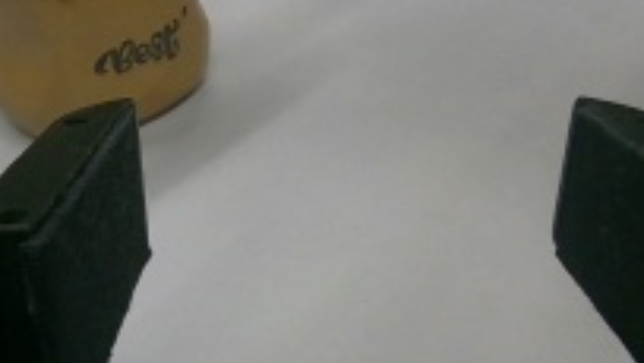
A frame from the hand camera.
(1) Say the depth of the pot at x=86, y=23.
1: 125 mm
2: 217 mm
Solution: 2
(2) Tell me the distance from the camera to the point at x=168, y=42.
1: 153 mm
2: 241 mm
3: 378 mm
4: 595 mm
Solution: 2
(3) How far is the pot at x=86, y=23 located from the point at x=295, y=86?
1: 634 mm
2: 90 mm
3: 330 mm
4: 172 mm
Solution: 2
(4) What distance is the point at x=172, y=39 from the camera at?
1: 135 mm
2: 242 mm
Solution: 2
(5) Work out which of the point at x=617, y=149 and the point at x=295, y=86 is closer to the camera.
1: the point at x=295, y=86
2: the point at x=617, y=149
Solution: 2
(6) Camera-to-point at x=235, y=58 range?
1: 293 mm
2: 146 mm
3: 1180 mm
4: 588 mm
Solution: 1
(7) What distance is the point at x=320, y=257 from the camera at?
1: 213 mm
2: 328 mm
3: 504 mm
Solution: 1
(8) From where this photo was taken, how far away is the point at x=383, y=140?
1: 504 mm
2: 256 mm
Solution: 2
